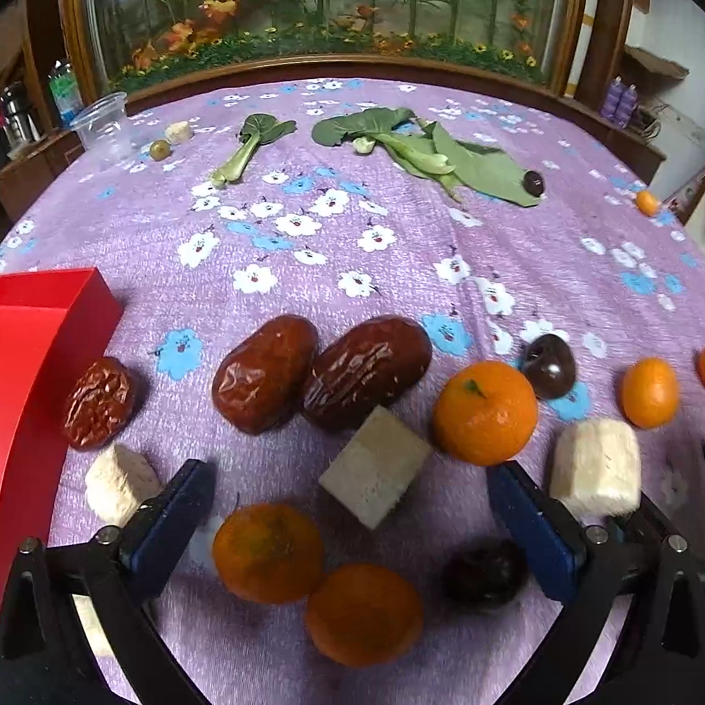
Q: Suppose the image is mirrored across its vertical midline. Is the dark plum then left or right of centre?
A: left
Q: With pixel x growing to the right, is the x of the dark plum minus the x of the pale cane cube at (375, 466) negative or positive?
A: positive
